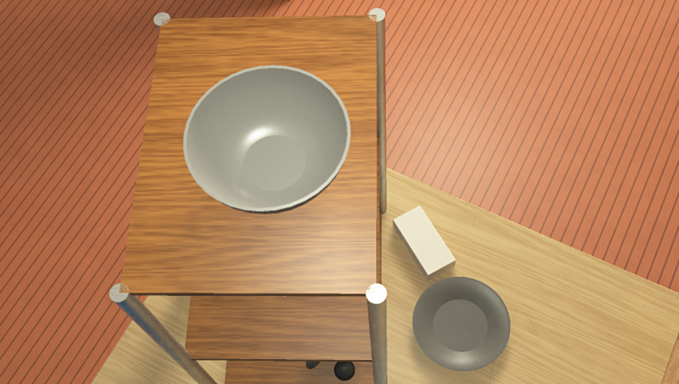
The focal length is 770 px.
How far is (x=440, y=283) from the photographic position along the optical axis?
118.5cm

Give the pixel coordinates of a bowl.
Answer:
[267,139]

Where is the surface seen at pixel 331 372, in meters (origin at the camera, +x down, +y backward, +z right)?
(0.269, -1.143, -0.013)

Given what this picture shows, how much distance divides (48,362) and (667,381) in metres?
1.530

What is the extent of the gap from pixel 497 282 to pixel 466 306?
66 millimetres

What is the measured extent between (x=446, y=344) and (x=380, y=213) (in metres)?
0.237

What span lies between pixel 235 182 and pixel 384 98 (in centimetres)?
29.2

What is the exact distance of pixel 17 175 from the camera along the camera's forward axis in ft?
7.551

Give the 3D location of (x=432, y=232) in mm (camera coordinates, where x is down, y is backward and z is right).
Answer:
(64, -1212, 147)

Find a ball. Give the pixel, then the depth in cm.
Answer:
(344, 370), 111.2 cm

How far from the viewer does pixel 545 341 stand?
1.153 m

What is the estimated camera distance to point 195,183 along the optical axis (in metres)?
0.742

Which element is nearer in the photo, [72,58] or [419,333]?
[419,333]

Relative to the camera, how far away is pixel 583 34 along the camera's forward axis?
94.81 inches

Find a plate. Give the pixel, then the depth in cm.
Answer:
[461,324], 116.8 cm

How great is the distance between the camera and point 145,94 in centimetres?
240.5

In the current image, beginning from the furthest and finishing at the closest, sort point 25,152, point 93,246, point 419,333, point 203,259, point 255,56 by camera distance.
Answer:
point 25,152
point 93,246
point 419,333
point 255,56
point 203,259

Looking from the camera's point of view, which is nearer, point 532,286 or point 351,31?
point 351,31

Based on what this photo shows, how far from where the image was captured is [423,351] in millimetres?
1139

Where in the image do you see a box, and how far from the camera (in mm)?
[423,243], 1204 mm

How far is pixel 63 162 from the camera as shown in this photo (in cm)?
231.2
